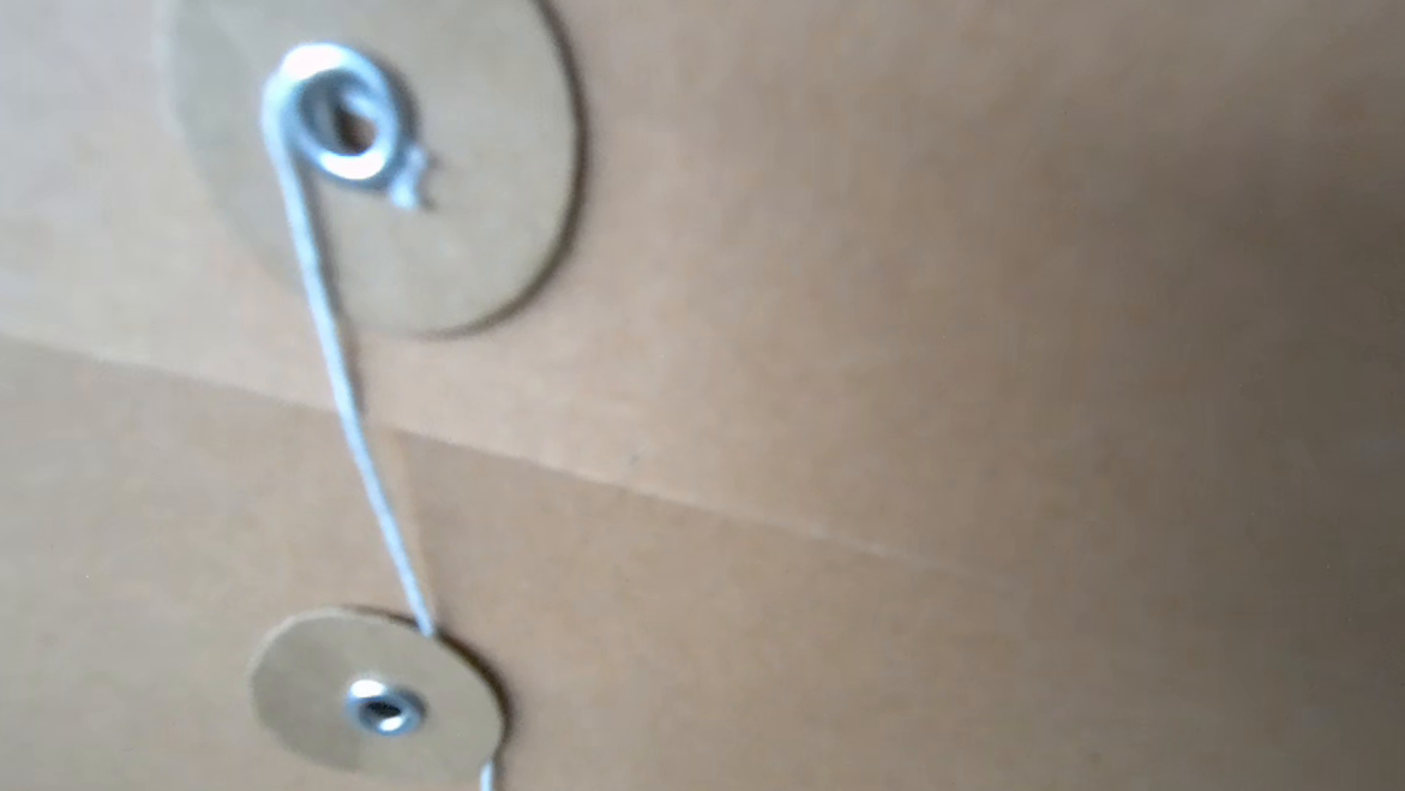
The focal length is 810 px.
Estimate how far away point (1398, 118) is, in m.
0.05
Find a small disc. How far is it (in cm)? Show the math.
Position in the image: (370, 695)
Opposite edges: (252, 665), (502, 727)
Span in the image = √((502 − 252)² + (727 − 665)²) = 258 px
Real span ≈ 2.6 cm
Distance = focal length × real span / span in the image = 810 × 2.6 / 258 = 8.2 cm
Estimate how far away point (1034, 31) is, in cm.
4.9
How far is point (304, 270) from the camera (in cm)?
6.0
